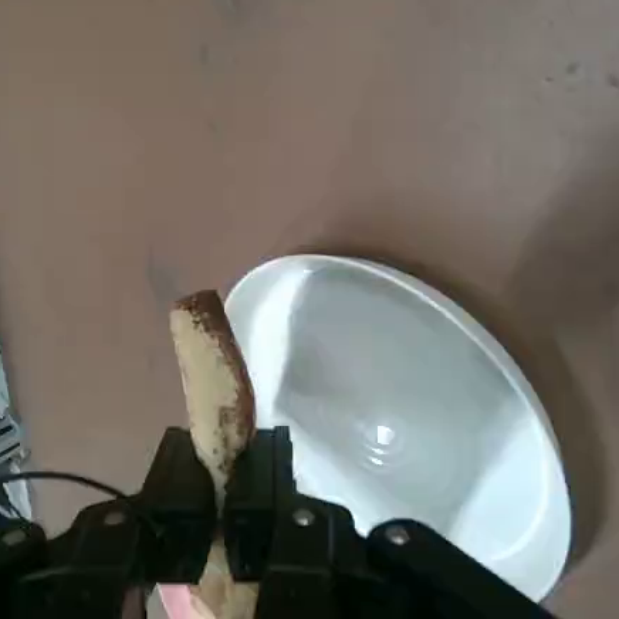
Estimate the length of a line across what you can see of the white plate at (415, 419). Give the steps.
Actual span ≈ 17.1 cm
Edges: (230, 294), (570, 529)
Apparent span = √((570 − 230)² + (529 − 294)²) = 413 px
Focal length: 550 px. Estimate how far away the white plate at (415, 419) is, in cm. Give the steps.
Distance = focal length × actual span ÷ apparent span = 550 × 17.1 ÷ 413 = 22.8 cm
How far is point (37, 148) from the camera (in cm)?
41.4
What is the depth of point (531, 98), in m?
0.164
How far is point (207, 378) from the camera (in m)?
0.128
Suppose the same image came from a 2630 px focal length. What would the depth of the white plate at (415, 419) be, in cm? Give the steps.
Distance = focal length × actual span ÷ apparent span = 2630 × 17.1 ÷ 413 = 108.9 cm
